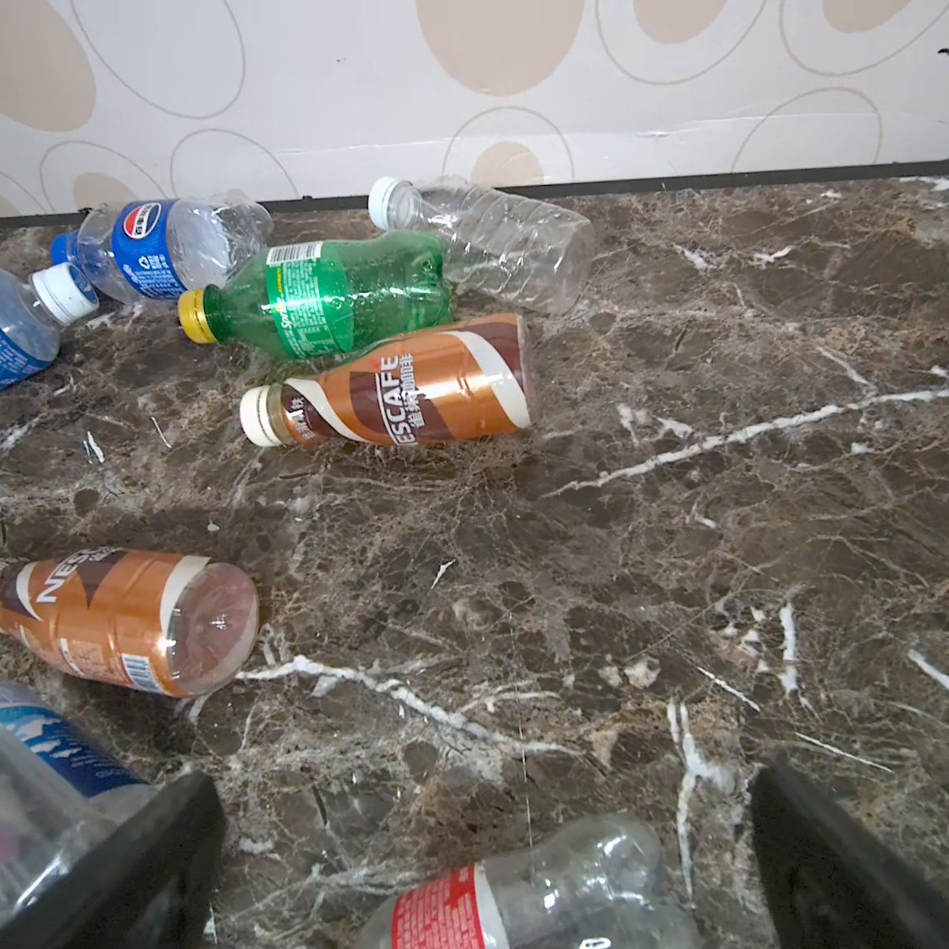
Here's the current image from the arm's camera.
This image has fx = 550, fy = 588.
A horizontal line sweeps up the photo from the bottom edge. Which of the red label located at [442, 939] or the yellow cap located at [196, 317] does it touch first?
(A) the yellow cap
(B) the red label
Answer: B
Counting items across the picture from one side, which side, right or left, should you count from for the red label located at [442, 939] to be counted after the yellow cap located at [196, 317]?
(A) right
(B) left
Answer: B
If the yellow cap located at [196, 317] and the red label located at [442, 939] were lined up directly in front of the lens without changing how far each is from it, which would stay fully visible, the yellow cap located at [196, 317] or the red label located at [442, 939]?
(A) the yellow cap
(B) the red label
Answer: B
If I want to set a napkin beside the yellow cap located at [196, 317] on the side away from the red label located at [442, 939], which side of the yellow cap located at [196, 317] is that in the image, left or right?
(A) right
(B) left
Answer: B
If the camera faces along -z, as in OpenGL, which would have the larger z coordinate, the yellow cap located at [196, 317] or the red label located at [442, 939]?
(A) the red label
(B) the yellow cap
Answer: A
